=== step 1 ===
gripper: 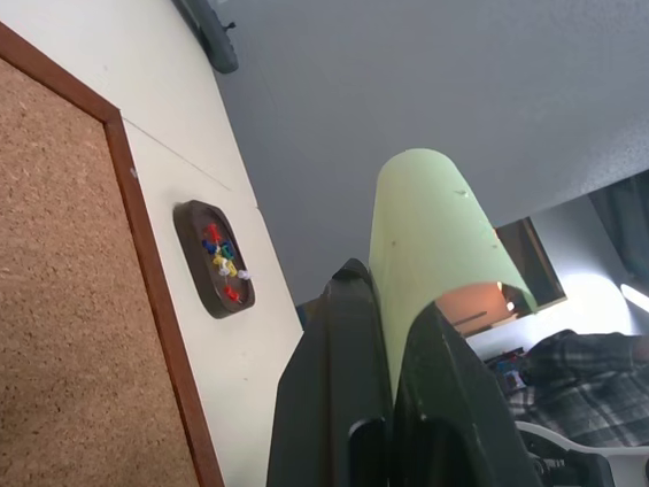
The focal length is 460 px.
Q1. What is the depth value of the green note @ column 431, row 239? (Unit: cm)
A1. About 7.6 centimeters

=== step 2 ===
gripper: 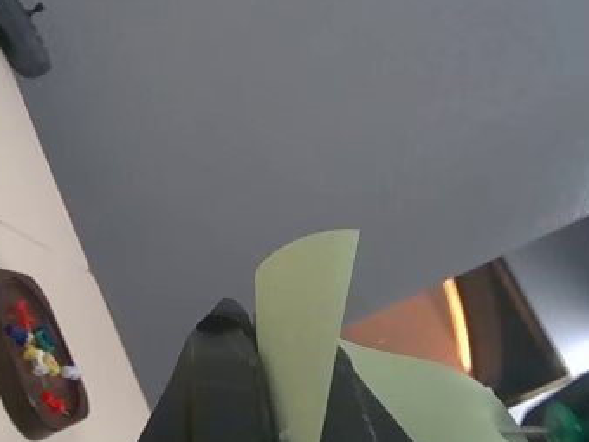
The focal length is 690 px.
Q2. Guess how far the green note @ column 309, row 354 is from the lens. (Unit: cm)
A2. About 7.6 centimeters

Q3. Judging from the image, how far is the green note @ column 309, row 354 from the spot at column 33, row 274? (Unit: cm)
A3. About 40.4 centimeters

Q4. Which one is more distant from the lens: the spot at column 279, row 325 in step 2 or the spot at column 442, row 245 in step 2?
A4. The spot at column 442, row 245 in step 2

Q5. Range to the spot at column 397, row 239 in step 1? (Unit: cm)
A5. About 8.1 centimeters

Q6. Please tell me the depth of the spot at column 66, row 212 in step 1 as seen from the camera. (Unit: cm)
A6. About 18.3 centimeters

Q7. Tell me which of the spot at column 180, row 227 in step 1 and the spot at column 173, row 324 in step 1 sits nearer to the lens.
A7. The spot at column 173, row 324 in step 1

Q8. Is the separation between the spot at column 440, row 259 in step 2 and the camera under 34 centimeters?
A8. No

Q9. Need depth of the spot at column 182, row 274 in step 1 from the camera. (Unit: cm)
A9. About 30.2 centimeters

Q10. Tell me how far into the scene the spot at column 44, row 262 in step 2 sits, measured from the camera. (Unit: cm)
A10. About 48.1 centimeters

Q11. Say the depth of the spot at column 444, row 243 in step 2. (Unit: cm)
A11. About 73.6 centimeters

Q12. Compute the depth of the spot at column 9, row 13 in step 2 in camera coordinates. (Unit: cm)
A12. About 61.5 centimeters

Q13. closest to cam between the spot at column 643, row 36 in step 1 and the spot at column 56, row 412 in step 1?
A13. The spot at column 56, row 412 in step 1

